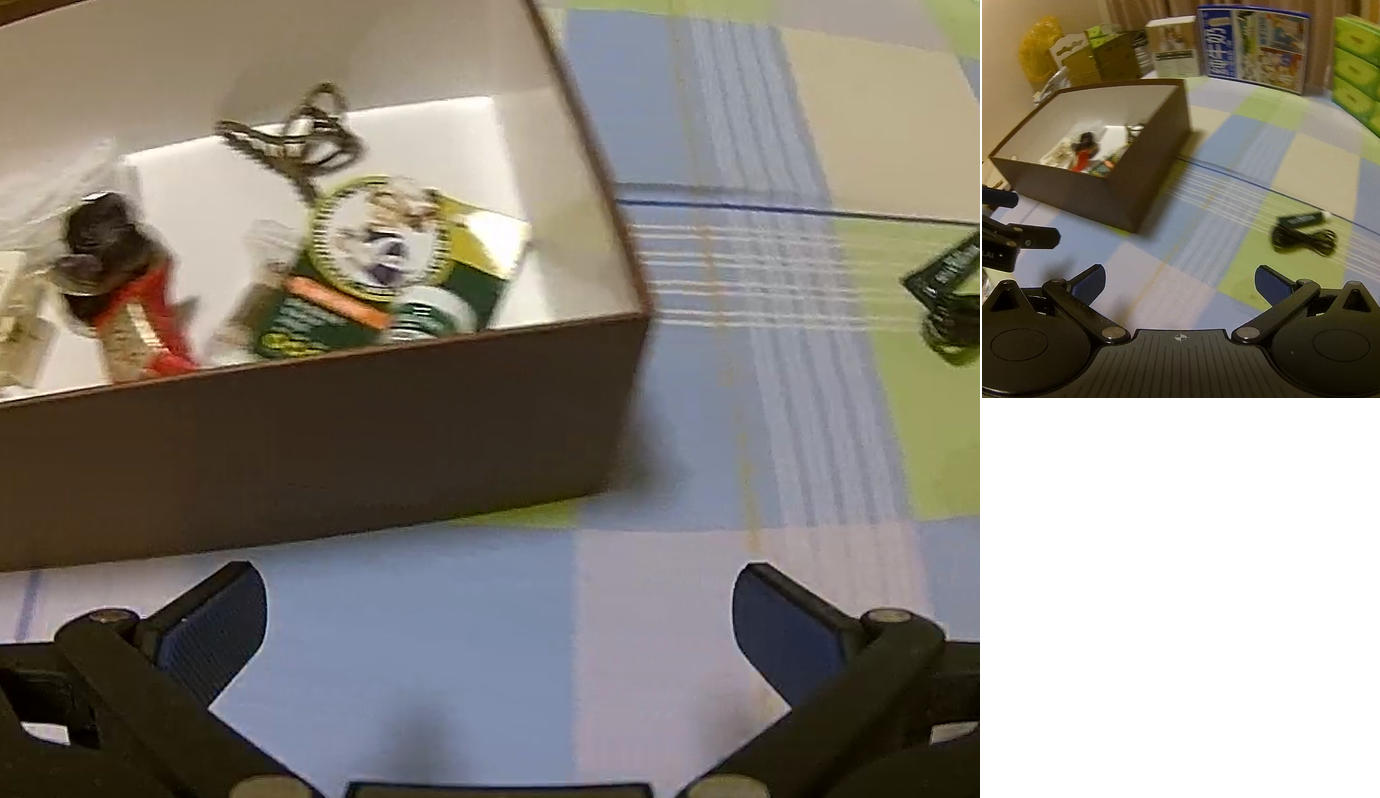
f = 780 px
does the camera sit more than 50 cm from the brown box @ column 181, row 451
No.
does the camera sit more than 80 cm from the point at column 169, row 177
No.
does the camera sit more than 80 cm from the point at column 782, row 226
No.
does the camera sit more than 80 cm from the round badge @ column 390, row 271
No.
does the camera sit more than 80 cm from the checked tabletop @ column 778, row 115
No.
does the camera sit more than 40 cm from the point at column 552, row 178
No.
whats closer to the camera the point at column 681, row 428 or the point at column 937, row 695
point at column 937, row 695
